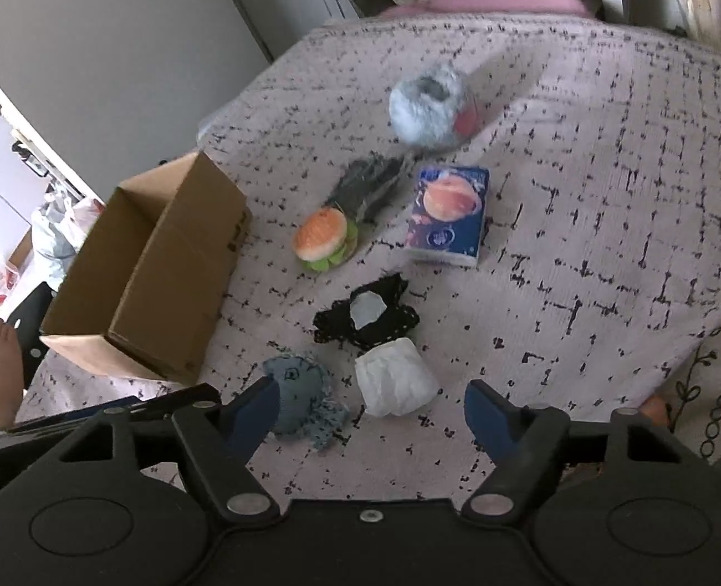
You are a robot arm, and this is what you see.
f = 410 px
<question>camera to the point at (412, 436) distance pls
Give it in centimetres.</question>
<answer>24 cm.</answer>
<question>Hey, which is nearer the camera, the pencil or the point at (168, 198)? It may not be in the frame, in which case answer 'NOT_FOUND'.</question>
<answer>NOT_FOUND</answer>
<question>Find a burger toy. Give the pixel, then the depth in centimetres. It may not be in the frame, in which case answer 'NOT_FOUND'.</question>
<answer>(323, 239), 31 cm</answer>
